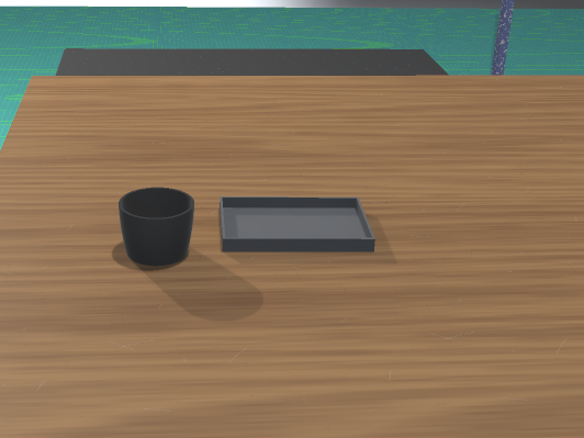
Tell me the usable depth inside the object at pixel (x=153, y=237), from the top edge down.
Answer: about 35 mm
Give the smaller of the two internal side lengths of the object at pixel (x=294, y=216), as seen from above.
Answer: about 70 mm
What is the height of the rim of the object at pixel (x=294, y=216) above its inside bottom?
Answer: about 9 mm
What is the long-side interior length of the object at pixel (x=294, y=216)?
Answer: about 108 mm
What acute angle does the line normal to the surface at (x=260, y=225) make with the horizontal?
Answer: about 90 deg
